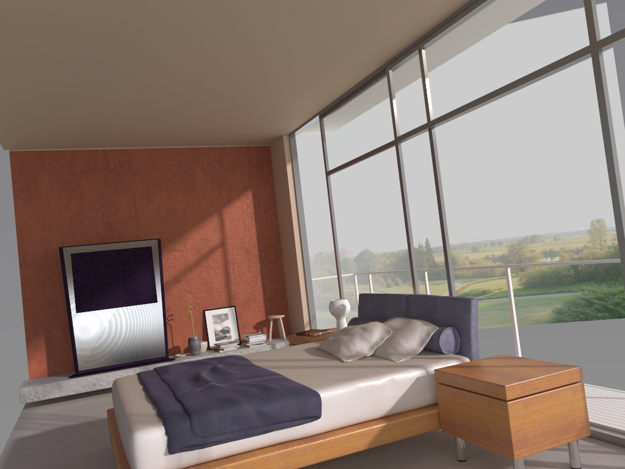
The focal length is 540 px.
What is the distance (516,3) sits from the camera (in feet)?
14.0

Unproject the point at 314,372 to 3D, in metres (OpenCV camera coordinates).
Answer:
(0.01, 0.95, 3.72)

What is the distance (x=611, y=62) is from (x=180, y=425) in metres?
24.2

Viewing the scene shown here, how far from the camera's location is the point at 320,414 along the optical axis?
10.3ft

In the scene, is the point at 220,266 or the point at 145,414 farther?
the point at 220,266

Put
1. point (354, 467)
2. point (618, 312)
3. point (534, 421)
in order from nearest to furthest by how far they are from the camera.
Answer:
point (534, 421), point (354, 467), point (618, 312)

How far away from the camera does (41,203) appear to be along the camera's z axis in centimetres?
693

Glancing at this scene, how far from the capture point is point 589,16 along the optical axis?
3.23 metres

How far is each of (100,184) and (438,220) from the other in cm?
1836

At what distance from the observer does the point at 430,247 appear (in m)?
23.7

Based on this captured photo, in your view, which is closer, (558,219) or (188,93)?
(188,93)

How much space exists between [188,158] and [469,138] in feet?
59.0

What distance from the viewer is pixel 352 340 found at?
4160 millimetres

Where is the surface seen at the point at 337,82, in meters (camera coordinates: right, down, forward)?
(0.27, -1.59, 5.69)

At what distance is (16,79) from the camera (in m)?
4.62

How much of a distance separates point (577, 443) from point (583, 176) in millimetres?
21530

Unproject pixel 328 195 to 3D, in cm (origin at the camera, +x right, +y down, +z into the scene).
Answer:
(20, -50, 681)

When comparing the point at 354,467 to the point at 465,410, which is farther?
the point at 354,467

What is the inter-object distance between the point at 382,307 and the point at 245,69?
8.27ft

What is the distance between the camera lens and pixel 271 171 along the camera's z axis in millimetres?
8194

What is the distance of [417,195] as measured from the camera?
23.9 meters

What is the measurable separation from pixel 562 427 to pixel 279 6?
3.25 meters

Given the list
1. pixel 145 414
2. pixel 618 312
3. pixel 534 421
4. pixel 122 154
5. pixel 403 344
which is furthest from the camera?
pixel 618 312
